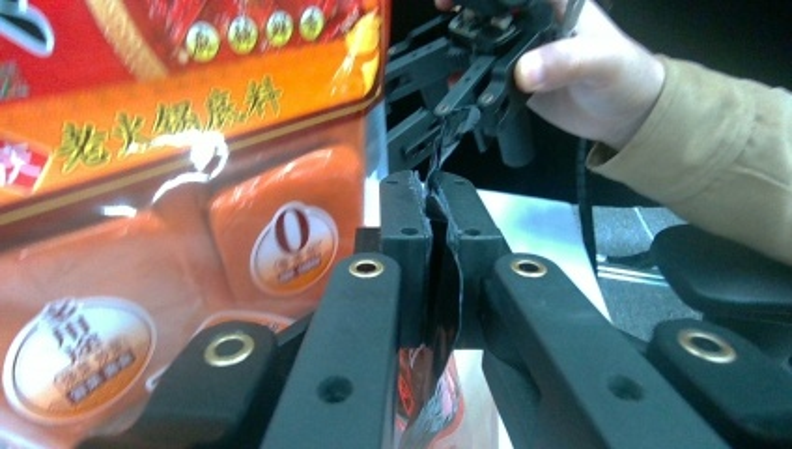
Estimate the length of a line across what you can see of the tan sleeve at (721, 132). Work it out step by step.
Actual size ≈ 10.1 cm
Edges: (686, 219), (742, 81)
Apparent size = √((742 - 686)² + (219 - 81)²) = 149 px
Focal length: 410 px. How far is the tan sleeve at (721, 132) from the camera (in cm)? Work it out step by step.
Distance = focal length × actual size / apparent size = 410 × 10.1 / 149 = 27.8 cm
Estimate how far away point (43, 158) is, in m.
0.095
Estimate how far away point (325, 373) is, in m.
0.052
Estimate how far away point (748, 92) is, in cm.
27.0
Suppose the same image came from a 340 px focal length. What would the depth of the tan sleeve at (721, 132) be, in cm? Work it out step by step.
Distance = focal length × actual size / apparent size = 340 × 10.1 / 149 = 23.0 cm
